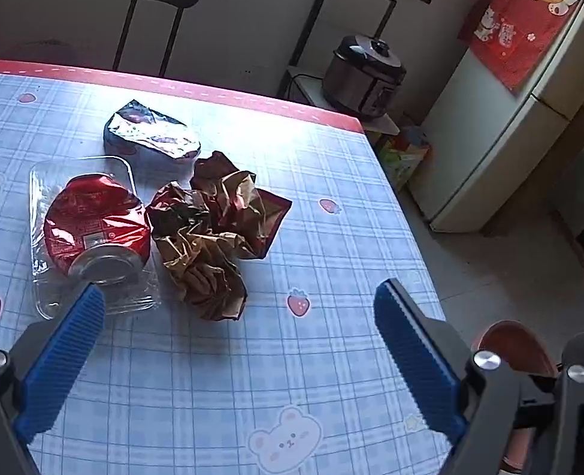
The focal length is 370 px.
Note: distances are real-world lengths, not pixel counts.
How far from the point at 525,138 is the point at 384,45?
2.615ft

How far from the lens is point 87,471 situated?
0.205m

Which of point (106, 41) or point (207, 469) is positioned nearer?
point (207, 469)

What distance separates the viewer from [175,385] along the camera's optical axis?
0.917 feet

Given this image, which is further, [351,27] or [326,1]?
[351,27]

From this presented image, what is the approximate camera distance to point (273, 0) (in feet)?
3.889

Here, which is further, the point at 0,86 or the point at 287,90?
the point at 287,90

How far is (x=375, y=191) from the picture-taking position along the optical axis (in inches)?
21.58

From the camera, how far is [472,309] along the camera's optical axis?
1623mm

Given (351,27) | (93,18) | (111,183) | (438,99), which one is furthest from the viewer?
(438,99)

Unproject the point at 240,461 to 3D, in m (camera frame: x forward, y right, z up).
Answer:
(0.261, -0.035, -0.185)

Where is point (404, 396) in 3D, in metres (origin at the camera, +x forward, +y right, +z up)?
(0.352, 0.121, -0.168)

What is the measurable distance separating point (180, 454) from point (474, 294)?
1761mm

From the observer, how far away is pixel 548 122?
4.443 feet

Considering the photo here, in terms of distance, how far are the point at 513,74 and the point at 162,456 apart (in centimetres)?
169.7

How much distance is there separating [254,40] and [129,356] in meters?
1.358

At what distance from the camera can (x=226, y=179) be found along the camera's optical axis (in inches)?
14.58

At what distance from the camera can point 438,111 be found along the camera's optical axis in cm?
170.4

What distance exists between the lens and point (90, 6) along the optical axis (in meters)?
0.940

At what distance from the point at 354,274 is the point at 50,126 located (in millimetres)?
422

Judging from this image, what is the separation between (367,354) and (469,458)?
1.089 feet

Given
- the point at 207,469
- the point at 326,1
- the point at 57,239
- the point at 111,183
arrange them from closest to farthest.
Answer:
the point at 207,469
the point at 57,239
the point at 111,183
the point at 326,1

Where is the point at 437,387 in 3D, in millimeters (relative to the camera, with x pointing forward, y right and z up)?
(79, 35, -36)
